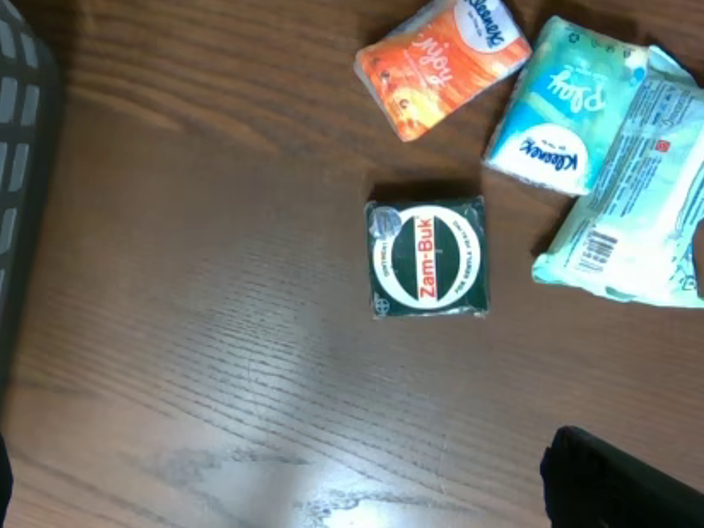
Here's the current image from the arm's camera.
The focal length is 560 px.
1. What advance is still needed to bring the fingertips level with the green Zam-Buk tin located at 428,240?
(1) 7.8 in (2) 5.0 in
(1)
2. How far forward along the approach axis does the orange Kleenex pack located at 458,48 sit relative to the gripper's fingertips?
(1) 18.7 in (2) 8.5 in
(2)
3. How far do the fingertips need to slide left or right to match up with the orange Kleenex pack located at 458,48?
(1) 3.6 in left (2) 3.6 in right
(2)
4. Do you know how far the fingertips are from the white-green wipes pack located at 698,142?
(1) 25.4 in (2) 16.3 in (3) 10.5 in
(3)
5. Should the end effector go left or right so it's aligned with the green Zam-Buk tin located at 428,240?
(1) right (2) left
(1)
